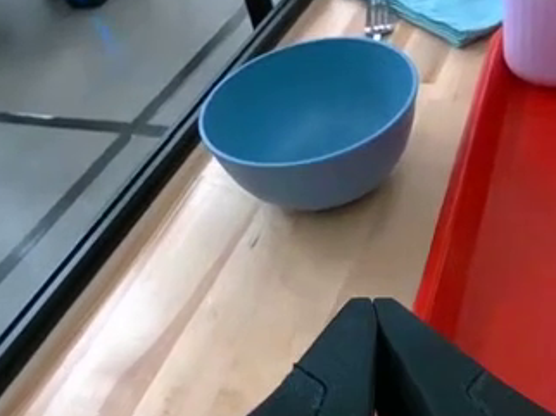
In reality, the blue bowl is 146 mm wide.
